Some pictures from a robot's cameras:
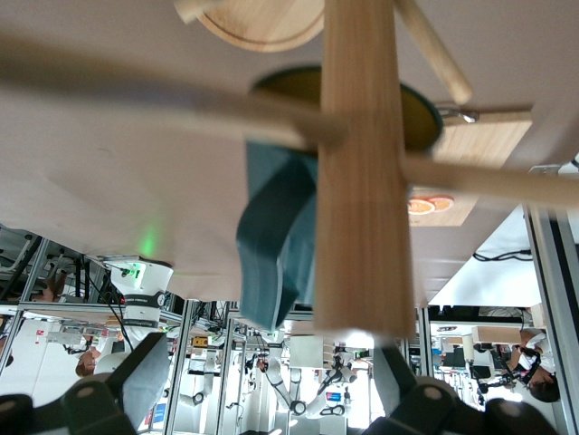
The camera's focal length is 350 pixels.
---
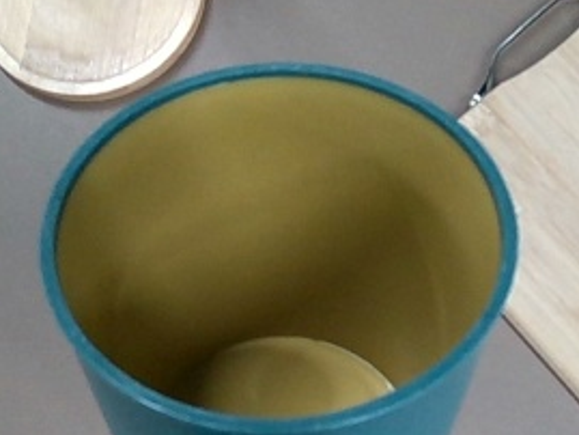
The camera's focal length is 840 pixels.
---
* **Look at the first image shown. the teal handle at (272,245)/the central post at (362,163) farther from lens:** the teal handle
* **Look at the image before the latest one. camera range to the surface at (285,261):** 15 cm
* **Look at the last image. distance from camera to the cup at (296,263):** 20 cm
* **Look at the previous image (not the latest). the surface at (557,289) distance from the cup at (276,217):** 49 cm
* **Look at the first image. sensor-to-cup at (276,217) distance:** 14 cm
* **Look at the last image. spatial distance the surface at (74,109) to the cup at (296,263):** 32 cm
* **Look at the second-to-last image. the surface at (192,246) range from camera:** 99 cm
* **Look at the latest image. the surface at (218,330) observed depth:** 22 cm
